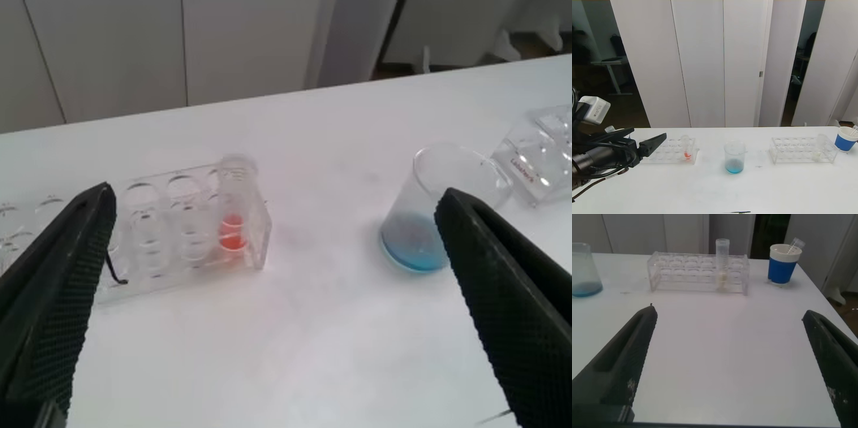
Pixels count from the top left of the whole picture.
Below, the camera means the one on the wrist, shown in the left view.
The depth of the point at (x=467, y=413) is 351mm.
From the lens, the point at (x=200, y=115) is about 518mm away.
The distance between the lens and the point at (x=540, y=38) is 2177mm.
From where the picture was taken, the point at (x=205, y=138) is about 493mm away.
